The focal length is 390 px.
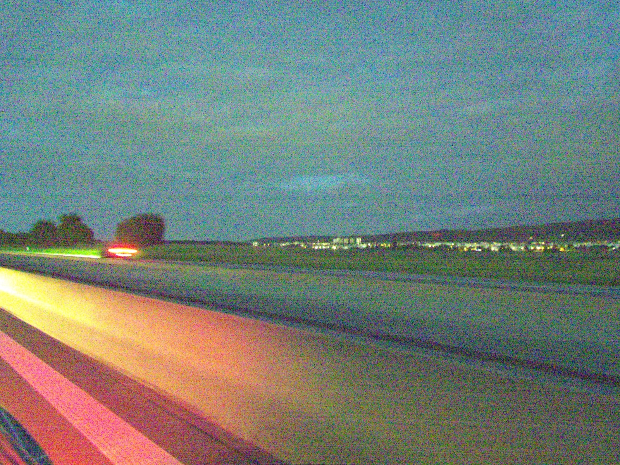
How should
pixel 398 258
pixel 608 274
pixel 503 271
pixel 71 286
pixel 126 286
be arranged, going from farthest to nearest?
pixel 398 258
pixel 503 271
pixel 608 274
pixel 71 286
pixel 126 286

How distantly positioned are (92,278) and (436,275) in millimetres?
16935

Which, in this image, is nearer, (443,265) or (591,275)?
(591,275)

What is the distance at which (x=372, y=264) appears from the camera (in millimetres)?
27867

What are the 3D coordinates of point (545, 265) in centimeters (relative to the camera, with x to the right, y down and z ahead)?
(1393, 188, 2267)

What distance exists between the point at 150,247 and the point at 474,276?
47859 millimetres

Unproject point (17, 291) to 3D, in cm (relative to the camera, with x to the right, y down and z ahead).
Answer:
(-603, 120, 808)

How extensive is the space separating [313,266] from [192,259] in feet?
52.2

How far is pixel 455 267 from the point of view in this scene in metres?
23.7

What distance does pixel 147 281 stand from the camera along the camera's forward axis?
36.6ft

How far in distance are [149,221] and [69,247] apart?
1279 inches

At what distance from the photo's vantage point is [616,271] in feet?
58.0

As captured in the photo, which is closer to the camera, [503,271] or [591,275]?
[591,275]

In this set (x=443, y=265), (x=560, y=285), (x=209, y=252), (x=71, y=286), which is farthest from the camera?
(x=209, y=252)

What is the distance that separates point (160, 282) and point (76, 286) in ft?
13.9

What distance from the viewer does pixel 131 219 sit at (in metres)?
59.1

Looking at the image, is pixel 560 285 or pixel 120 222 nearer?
pixel 560 285

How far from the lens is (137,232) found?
56810 mm

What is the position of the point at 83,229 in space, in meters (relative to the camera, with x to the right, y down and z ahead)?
(-44.48, -0.50, 76.85)

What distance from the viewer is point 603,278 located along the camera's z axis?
54.7ft

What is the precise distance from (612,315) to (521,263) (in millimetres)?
19512

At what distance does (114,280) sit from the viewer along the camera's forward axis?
495 inches

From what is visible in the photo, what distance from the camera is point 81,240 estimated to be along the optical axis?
250 ft
